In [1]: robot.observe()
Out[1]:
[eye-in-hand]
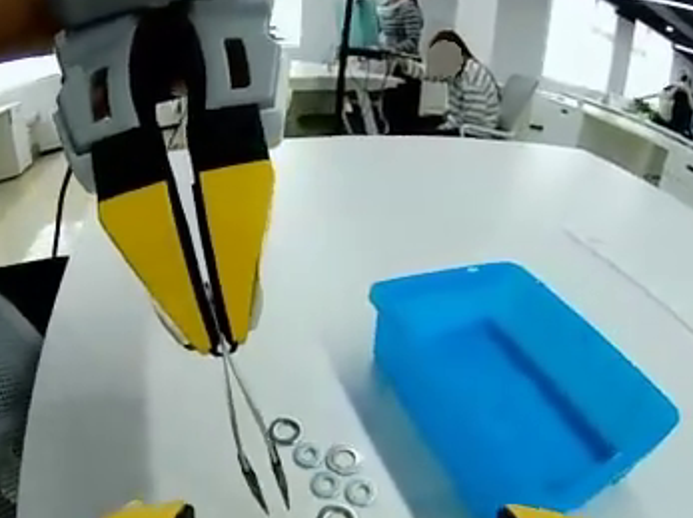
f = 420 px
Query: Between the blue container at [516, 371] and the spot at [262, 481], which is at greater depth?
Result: the blue container at [516, 371]
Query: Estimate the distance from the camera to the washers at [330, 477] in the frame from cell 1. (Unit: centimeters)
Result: 19.1 centimeters
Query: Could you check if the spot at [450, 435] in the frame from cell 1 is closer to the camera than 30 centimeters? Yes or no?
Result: yes
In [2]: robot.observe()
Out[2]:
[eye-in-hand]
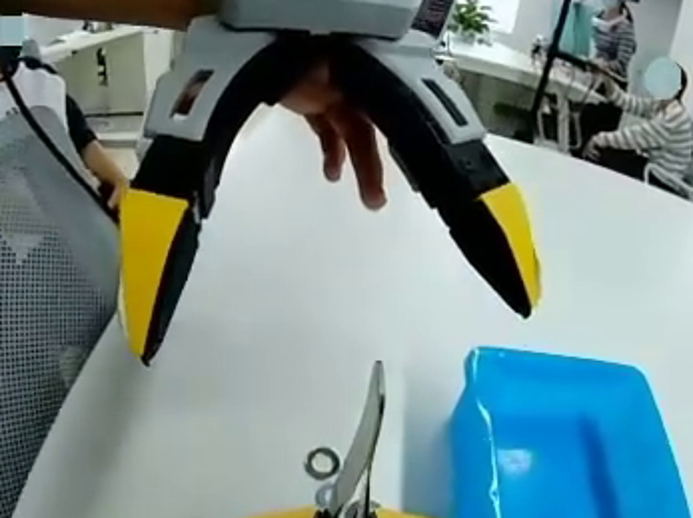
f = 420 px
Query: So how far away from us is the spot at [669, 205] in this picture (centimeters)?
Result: 63.0 centimeters
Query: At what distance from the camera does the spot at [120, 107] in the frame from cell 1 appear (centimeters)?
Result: 11.1 centimeters
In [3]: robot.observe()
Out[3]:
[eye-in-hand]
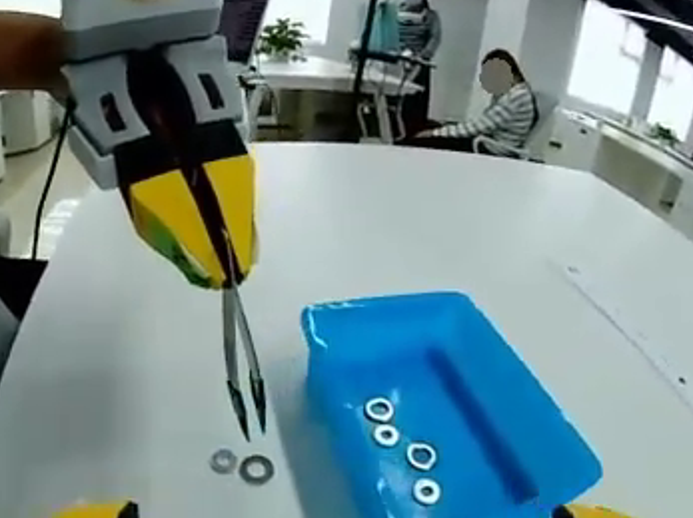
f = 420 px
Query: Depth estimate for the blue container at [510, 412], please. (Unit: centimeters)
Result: 23.6 centimeters
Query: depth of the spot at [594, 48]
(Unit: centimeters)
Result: 405.5 centimeters
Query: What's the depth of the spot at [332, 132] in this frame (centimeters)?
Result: 284.6 centimeters
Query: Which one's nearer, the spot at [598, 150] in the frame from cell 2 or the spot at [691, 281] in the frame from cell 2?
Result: the spot at [691, 281] in the frame from cell 2
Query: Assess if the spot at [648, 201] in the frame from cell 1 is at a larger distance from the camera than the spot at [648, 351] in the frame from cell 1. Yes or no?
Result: yes
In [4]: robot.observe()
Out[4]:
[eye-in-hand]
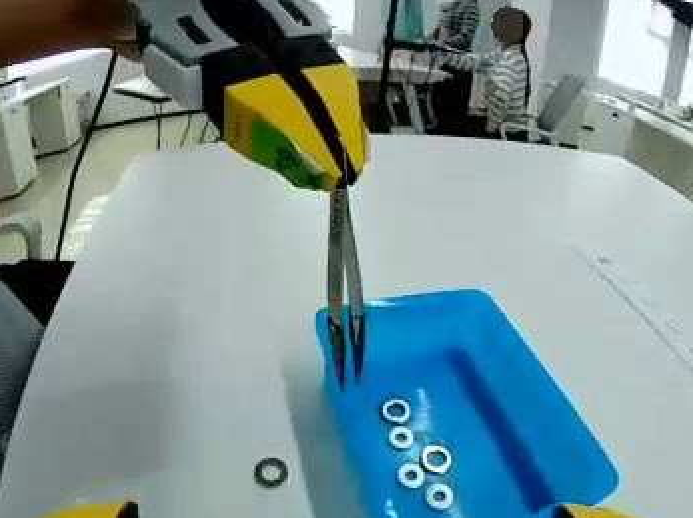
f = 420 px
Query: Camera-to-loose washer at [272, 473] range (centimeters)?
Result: 21.2 centimeters
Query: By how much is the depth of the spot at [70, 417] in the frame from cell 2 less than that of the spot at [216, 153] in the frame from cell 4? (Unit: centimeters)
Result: 49.1 centimeters
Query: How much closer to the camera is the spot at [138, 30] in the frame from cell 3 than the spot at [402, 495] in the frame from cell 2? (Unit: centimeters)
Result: 3.4 centimeters
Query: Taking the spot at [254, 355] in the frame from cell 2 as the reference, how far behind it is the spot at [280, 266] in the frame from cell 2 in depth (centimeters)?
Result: 7.6 centimeters
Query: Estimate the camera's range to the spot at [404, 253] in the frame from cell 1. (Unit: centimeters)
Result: 40.3 centimeters
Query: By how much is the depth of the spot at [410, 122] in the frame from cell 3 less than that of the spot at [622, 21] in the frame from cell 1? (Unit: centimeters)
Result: 179.9 centimeters
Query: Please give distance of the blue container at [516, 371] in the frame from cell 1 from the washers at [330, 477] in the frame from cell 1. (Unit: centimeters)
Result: 14.9 centimeters
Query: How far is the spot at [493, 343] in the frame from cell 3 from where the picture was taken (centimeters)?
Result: 25.9 centimeters
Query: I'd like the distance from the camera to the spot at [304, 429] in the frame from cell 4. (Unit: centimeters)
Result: 24.1 centimeters
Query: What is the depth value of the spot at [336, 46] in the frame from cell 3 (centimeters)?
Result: 388.9 centimeters
